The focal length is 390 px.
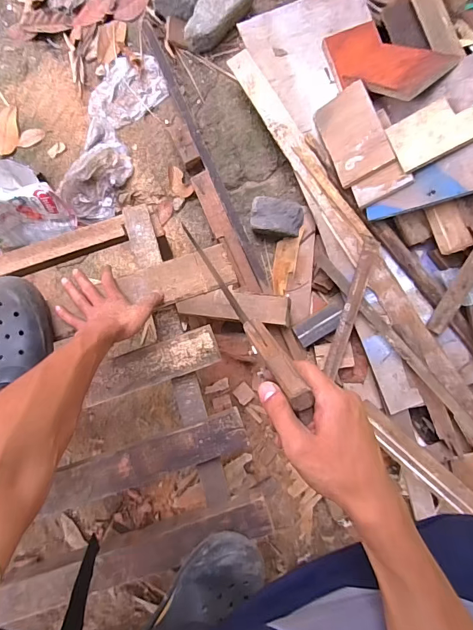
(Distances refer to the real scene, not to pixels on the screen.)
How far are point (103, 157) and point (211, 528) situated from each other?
30.46 inches

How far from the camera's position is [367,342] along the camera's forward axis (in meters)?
0.88

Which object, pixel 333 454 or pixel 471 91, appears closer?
pixel 333 454

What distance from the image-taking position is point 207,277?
595 millimetres

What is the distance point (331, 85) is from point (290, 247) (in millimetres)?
359

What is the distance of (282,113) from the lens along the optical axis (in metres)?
0.85

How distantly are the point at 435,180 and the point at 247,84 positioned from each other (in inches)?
17.27

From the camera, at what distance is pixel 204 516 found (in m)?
0.62

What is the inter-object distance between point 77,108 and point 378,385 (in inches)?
37.49

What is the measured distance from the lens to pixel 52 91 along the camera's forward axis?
0.88m

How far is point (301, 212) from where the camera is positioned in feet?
2.86

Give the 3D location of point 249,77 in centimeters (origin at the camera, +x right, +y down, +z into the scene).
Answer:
(2.5, -51.7, 84.2)

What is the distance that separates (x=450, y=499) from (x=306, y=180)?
77.7cm

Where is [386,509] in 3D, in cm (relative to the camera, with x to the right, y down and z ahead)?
(11.0, 14.5, 29.6)

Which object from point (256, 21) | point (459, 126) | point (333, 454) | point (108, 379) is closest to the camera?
point (333, 454)

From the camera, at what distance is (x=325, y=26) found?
85.2cm

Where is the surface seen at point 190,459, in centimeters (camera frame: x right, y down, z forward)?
(-7.5, 23.1, 61.6)

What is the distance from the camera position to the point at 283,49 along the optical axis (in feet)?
2.82

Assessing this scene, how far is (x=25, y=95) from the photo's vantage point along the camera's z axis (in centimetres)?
88.1

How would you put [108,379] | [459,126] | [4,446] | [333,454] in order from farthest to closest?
1. [459,126]
2. [108,379]
3. [333,454]
4. [4,446]

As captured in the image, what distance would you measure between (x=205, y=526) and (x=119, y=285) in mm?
402

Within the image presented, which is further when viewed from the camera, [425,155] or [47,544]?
[47,544]

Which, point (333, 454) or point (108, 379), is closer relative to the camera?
point (333, 454)
